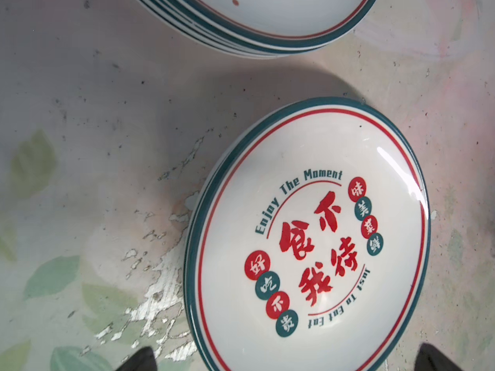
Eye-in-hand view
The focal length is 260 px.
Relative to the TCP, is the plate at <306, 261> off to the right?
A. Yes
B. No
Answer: A
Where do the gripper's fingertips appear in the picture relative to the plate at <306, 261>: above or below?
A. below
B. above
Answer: A
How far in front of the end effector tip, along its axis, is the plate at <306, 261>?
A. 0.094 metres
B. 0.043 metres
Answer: A
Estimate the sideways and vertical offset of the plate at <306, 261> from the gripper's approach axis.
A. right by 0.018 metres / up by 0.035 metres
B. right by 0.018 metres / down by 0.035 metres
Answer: B
